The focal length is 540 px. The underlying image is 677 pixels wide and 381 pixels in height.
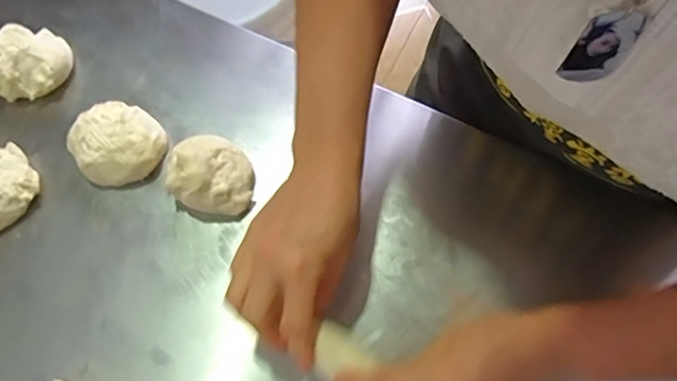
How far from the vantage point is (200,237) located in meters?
0.500

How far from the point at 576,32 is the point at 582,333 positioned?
19.7 cm

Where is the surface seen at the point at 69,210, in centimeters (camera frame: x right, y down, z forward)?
(-24.7, 1.8, 50.7)

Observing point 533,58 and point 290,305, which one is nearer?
point 533,58

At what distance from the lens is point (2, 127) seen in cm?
52.9

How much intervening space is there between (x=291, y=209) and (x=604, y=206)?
331mm

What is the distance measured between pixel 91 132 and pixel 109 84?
0.252 feet

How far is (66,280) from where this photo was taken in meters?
0.484

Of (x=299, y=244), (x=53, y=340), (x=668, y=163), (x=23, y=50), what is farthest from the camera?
(x=23, y=50)

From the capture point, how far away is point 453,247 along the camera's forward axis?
19.12 inches

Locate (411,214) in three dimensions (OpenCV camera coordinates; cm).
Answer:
(6.6, 2.2, 49.1)

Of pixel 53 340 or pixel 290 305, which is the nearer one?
pixel 290 305

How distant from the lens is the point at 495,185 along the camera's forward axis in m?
0.561

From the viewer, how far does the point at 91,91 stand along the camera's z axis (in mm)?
546

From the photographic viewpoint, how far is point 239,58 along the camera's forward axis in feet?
1.871

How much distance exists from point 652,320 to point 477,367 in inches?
4.47

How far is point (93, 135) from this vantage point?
0.492 metres

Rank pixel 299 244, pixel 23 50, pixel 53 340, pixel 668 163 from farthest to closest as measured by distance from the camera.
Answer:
pixel 23 50, pixel 53 340, pixel 299 244, pixel 668 163

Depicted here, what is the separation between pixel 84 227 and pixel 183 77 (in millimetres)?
174

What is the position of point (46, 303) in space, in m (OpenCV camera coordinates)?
(-0.251, 0.098, 0.474)

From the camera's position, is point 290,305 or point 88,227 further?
point 88,227

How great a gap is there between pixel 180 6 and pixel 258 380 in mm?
383

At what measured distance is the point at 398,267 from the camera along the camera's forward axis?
18.66 inches
